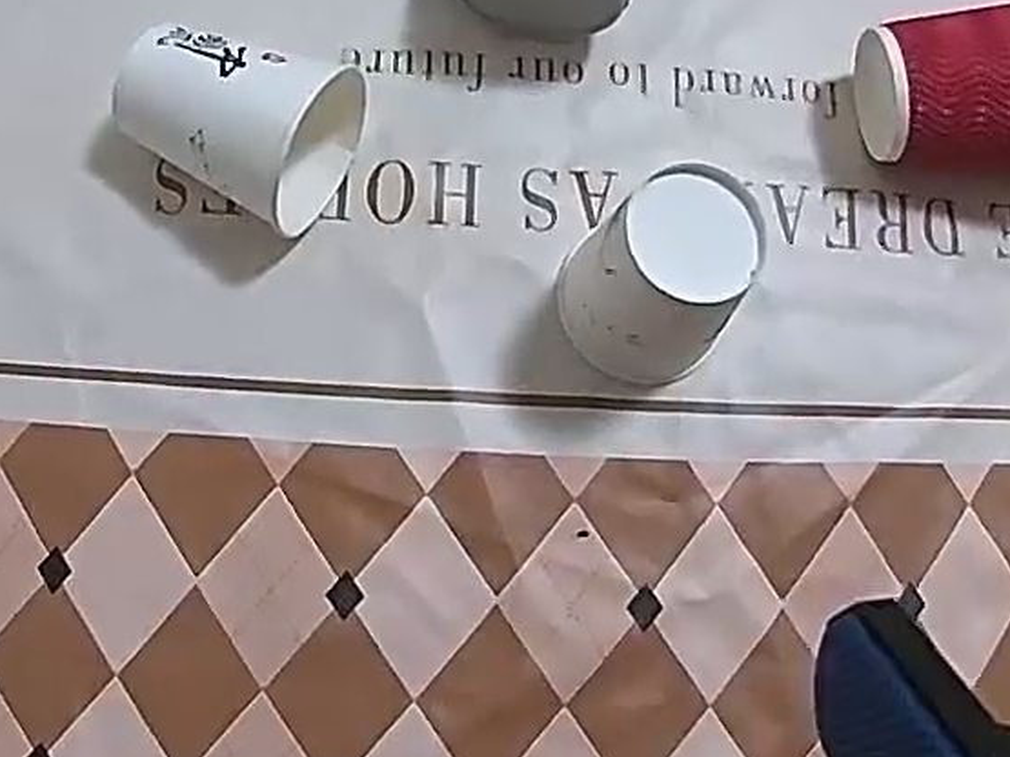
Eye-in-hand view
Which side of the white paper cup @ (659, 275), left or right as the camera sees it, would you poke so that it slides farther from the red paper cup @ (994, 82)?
right
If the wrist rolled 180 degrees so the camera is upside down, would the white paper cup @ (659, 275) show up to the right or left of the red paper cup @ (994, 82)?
right
